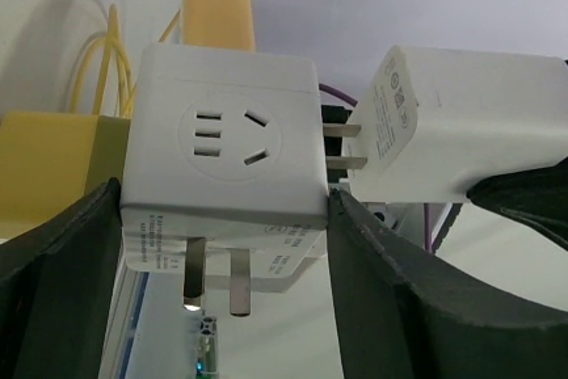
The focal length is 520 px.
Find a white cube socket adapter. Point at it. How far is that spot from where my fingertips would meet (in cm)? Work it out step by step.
Where the fingertips would meet: at (226, 197), depth ~ 14.9 cm
White cube socket adapter: at (449, 119), depth ~ 13.8 cm
Forward = object depth - fingertip depth = 13.8 - 14.9 = -1.1 cm
Right of the fingertips ~ 6.0 cm
Down from the fingertips ~ -2.2 cm
Distance = sqrt(forward**2 + right**2 + down**2) = sqrt((-1.1)**2 + 6.0**2 + (-2.2)**2) = 6.5 cm
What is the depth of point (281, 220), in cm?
14.2
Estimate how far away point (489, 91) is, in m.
0.15
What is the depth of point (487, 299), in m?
0.07
